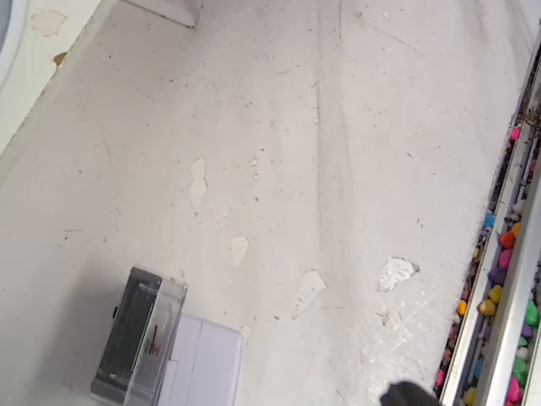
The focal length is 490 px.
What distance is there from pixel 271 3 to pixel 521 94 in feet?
0.645

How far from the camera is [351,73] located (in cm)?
38.6

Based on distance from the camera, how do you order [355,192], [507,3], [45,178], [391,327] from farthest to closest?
[507,3] → [355,192] → [391,327] → [45,178]

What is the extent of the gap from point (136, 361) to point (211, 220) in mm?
112

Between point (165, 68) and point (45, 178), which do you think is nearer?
point (45, 178)

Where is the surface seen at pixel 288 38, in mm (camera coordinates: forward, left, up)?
(384, -12, 121)

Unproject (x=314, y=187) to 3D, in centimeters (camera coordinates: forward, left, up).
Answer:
(34.5, -2.6, 1.1)

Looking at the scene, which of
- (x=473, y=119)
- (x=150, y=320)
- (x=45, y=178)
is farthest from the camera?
(x=473, y=119)

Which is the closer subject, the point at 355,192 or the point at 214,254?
the point at 214,254

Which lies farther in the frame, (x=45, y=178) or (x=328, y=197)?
(x=328, y=197)

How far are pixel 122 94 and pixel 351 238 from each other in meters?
0.178

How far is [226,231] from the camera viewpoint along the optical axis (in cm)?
31.7

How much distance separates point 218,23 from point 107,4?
218 millimetres

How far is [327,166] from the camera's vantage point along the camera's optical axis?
0.353 meters

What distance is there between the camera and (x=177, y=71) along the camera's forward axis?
13.72 inches

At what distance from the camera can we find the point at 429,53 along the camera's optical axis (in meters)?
0.412

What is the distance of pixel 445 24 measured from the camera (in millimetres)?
427

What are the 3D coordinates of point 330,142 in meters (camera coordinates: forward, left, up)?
(0.360, -0.039, 0.041)

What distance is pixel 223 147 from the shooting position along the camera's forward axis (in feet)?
1.105

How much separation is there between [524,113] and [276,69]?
7.33 inches

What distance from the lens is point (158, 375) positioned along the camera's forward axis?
224mm

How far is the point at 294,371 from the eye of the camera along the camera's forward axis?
300mm

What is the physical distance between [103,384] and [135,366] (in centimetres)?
1.6
